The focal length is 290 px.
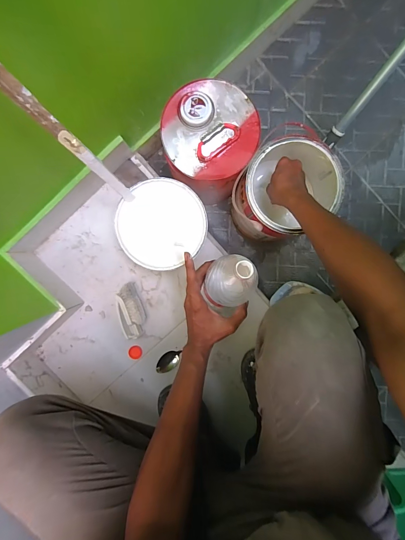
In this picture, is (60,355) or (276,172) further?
(60,355)

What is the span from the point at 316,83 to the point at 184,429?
83.3 centimetres

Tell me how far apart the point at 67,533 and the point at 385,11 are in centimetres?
120.4

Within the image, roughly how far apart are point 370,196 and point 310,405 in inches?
25.07

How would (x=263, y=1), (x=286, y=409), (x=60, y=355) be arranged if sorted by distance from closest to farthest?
(x=286, y=409) < (x=263, y=1) < (x=60, y=355)

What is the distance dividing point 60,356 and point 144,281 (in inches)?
10.50

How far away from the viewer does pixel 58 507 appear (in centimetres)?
34.3

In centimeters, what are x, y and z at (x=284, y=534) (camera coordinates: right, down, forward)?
(8.6, 27.7, 29.9)

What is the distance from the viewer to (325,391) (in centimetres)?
29.0

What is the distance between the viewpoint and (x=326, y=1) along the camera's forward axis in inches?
27.79

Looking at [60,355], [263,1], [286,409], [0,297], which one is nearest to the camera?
[286,409]

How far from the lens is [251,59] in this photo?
28.10 inches

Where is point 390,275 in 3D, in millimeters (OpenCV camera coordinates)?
(205, 6, 311)

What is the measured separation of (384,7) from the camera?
715mm

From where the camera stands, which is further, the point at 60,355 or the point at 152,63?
the point at 60,355

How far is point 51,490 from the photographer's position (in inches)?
13.54

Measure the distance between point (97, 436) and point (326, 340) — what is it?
1.099 feet

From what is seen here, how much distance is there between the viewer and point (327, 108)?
73.2cm

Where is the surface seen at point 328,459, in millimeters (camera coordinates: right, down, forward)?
(141, 213, 320)

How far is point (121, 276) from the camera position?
665 mm

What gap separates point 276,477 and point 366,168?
28.31 inches

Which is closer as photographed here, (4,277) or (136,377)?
(4,277)

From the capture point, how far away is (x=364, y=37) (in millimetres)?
718
